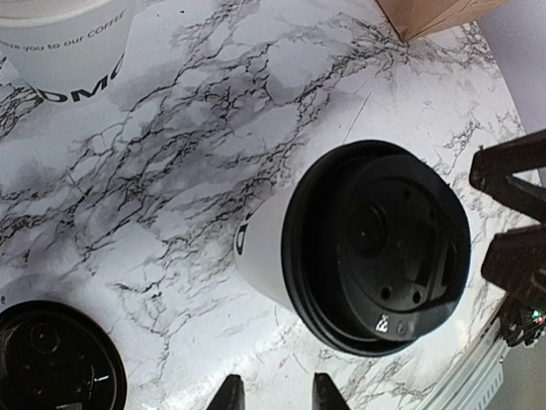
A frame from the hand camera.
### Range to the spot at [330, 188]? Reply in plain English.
Somewhere near 11.4 centimeters.

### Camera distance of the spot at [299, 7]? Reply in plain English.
26.3 centimeters or so.

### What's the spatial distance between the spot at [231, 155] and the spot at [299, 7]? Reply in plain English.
Around 15.7 centimeters, point to point.

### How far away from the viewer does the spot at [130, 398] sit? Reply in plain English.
Roughly 17.3 centimeters.

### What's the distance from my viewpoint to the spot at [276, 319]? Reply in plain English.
Somewhere near 22.1 centimeters.

